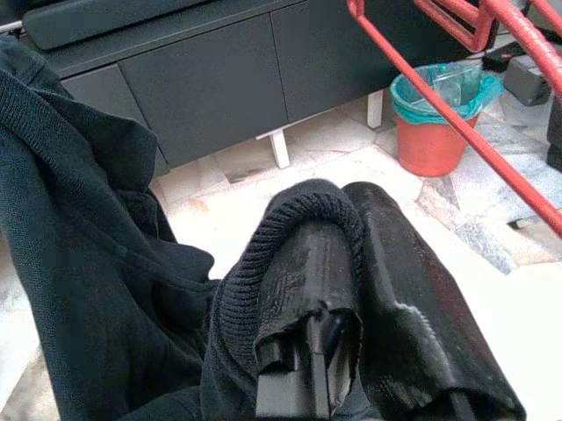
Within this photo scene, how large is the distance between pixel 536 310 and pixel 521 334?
74mm

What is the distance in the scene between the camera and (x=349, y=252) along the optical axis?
0.064 metres

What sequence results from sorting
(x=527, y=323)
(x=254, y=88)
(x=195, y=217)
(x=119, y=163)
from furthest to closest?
1. (x=195, y=217)
2. (x=254, y=88)
3. (x=527, y=323)
4. (x=119, y=163)

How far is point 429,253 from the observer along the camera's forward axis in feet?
0.226

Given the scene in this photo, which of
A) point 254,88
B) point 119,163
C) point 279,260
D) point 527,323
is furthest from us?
point 254,88

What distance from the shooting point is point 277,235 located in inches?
2.69

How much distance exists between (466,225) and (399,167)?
0.979 feet

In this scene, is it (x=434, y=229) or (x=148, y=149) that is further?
(x=434, y=229)

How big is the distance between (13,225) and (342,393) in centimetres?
13.8

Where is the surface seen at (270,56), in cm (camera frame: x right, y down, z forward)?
(-2.6, -38.7, 91.3)

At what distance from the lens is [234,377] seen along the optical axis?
9.1 cm

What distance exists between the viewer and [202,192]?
4.066 feet

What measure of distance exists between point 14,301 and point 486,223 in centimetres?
135.2

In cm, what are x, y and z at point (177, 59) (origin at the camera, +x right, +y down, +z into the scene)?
(-24.5, -34.9, 83.8)

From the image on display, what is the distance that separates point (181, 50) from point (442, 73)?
0.735m

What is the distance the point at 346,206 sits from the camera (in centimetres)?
6.8

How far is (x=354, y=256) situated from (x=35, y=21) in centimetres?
105.9

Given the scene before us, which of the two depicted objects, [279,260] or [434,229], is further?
[434,229]

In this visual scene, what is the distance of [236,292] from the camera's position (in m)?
0.076

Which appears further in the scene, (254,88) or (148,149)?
(254,88)

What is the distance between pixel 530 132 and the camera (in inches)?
46.26

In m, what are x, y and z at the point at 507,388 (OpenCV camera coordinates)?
(0.040, 0.032, 0.061)

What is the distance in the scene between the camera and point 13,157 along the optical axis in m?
0.151
